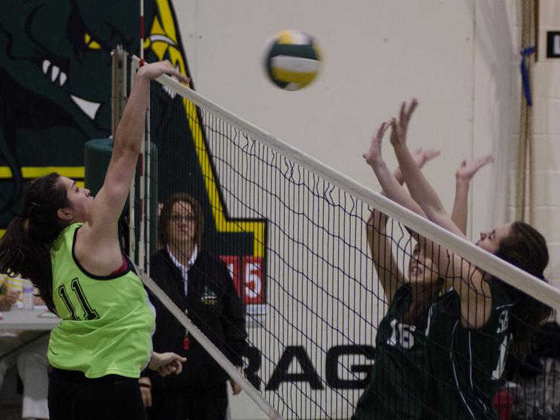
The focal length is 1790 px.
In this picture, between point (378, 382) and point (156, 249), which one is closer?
point (378, 382)

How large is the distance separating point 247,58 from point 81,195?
20.3 ft

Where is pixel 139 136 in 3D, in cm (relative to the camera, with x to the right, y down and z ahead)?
(-50, -26, 639)

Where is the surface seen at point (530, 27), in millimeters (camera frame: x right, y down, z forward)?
(1813, -1318, 12981)

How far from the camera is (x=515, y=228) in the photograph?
6.03 metres

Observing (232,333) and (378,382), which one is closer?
(378,382)

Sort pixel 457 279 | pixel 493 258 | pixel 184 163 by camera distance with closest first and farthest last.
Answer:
pixel 493 258 < pixel 457 279 < pixel 184 163

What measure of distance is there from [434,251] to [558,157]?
7546mm

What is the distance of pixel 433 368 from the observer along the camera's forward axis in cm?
600

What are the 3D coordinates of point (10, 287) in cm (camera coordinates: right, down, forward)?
(-175, 50, 1165)

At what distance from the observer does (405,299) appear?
249 inches

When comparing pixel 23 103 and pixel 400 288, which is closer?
pixel 400 288

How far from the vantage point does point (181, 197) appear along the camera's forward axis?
930 centimetres

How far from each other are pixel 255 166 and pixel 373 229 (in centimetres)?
521

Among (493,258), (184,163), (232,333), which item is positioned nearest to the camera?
(493,258)

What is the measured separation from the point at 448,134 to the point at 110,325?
276 inches

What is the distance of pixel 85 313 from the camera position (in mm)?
6316

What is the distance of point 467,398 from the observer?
19.1 ft

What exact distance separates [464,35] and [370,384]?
7134 millimetres

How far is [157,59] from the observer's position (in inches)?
494

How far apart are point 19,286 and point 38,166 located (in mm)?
1134

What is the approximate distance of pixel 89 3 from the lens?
1249 cm

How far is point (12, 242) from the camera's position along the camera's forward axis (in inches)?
252
